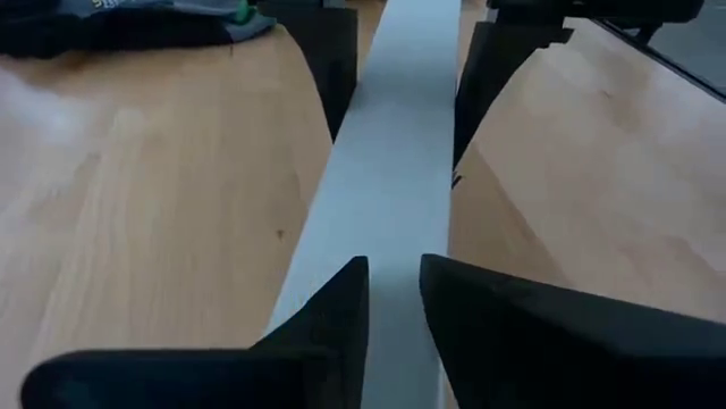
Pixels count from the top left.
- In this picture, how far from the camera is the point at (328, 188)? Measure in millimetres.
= 142
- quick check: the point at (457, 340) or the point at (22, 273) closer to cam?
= point at (457, 340)
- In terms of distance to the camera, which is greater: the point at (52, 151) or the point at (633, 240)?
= point at (52, 151)
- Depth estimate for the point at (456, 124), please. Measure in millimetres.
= 170
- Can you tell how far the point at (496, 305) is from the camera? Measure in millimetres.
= 65
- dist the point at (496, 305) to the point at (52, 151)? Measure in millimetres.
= 308
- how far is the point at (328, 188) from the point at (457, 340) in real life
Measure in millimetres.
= 79
